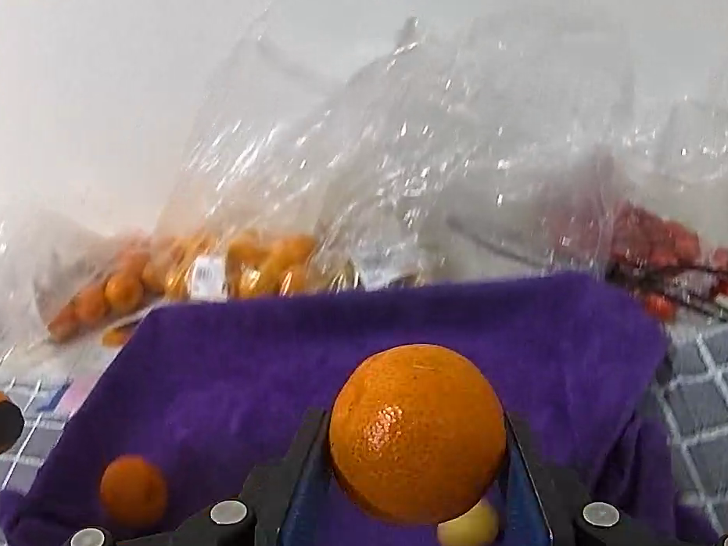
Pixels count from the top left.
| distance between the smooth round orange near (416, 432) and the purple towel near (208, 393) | 248 mm |
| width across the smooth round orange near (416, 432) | 40 mm |
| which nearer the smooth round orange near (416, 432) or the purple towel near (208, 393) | the smooth round orange |
